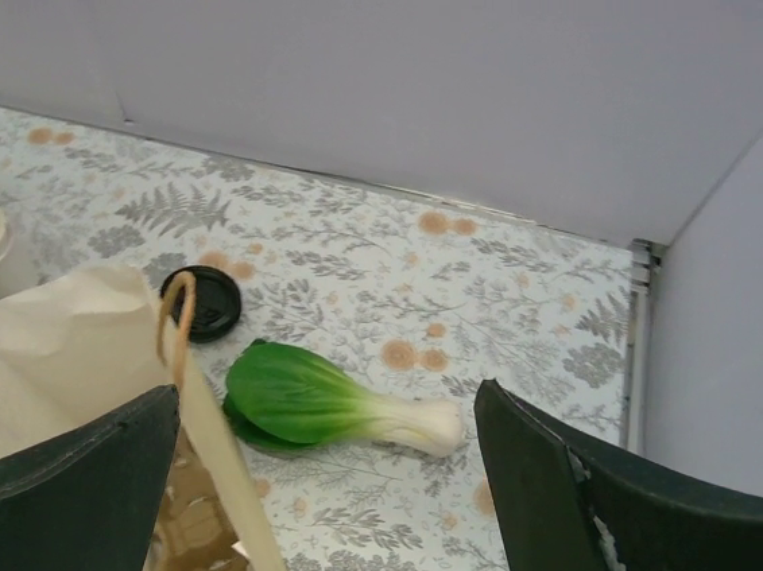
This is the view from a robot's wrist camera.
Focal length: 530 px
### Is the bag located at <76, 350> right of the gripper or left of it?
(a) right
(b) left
b

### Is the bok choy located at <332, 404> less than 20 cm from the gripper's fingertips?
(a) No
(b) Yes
a

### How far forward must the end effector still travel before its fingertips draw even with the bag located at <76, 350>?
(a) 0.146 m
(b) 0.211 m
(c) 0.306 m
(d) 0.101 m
a

